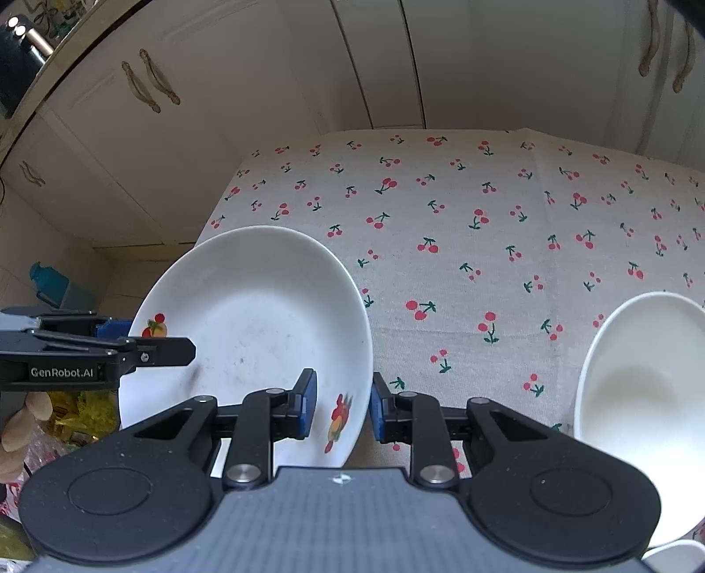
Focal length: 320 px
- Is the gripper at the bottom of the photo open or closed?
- Partly open
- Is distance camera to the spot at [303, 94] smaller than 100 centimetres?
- yes
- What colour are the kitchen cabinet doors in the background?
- White or off-white
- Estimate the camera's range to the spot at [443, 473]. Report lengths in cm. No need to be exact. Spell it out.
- six centimetres
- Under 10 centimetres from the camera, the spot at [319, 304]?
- no
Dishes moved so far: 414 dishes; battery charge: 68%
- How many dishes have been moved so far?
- So far, 414 dishes have been moved.
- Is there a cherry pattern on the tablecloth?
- Yes, there is
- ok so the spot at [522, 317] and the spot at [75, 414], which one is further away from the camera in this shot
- the spot at [75, 414]
